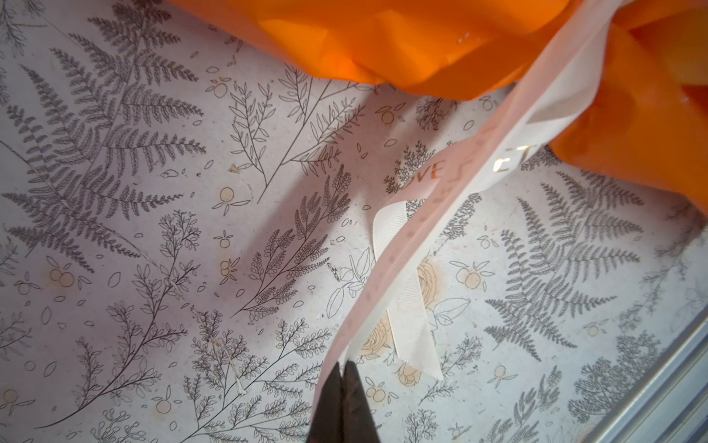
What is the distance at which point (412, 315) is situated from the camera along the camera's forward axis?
0.167 metres

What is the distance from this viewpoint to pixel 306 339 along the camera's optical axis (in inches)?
6.41

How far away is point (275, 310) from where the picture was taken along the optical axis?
159 mm

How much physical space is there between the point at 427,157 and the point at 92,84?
19.8cm

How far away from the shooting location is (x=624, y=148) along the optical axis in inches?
4.94

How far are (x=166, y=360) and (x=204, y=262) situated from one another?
0.212 feet

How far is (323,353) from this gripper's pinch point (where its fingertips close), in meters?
0.076

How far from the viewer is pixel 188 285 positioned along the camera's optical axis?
0.154m

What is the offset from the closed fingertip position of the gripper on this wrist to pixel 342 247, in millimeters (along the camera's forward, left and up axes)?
(64, 0, 42)

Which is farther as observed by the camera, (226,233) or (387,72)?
(226,233)

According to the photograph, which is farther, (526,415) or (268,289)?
(526,415)

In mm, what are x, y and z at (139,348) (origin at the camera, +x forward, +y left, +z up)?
(155, 128, -68)

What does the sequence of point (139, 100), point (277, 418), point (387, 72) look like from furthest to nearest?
point (277, 418) > point (139, 100) > point (387, 72)

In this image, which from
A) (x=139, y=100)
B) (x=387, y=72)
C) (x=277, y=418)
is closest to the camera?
(x=387, y=72)

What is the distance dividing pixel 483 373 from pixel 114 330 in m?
0.246

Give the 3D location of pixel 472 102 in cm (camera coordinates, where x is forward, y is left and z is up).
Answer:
(15.5, -8.2, 7.6)

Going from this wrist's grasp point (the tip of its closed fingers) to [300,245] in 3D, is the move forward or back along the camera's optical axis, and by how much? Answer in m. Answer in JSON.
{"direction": "forward", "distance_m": 0.062}

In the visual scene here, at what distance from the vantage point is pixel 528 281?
6.71 inches

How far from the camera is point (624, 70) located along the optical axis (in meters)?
0.108

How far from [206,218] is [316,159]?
74 millimetres

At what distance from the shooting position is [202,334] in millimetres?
157

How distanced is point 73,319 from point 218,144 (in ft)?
0.439

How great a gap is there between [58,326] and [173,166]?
11.6cm

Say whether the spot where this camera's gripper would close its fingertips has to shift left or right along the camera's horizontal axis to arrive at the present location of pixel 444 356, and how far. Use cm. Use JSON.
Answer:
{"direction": "right", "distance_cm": 7.1}

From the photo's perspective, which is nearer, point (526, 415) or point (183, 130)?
point (183, 130)

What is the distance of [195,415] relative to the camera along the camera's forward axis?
16.2 centimetres

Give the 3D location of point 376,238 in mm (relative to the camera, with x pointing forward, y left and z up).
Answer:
(159, -22, -4)
